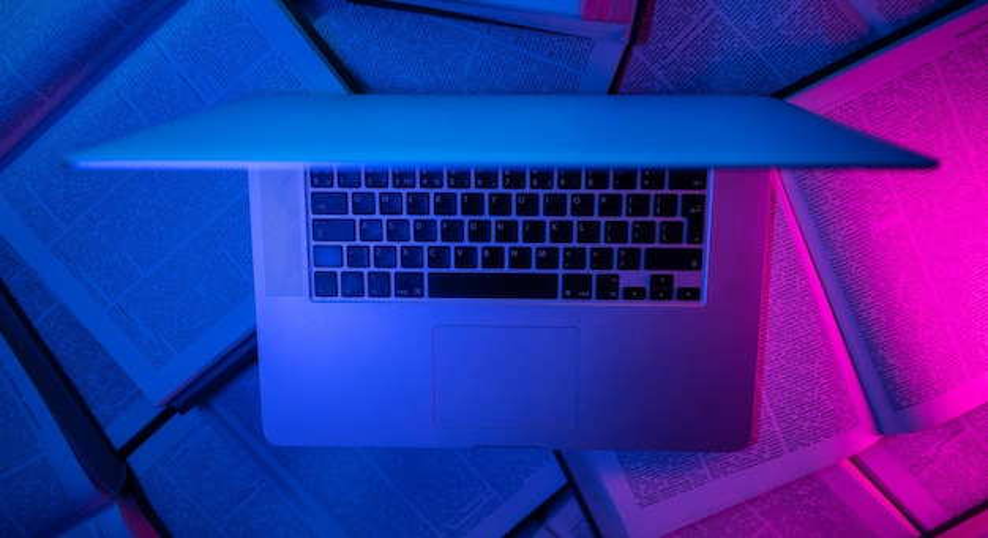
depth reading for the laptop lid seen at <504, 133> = 34.8 cm
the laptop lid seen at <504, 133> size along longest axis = 38.2 cm
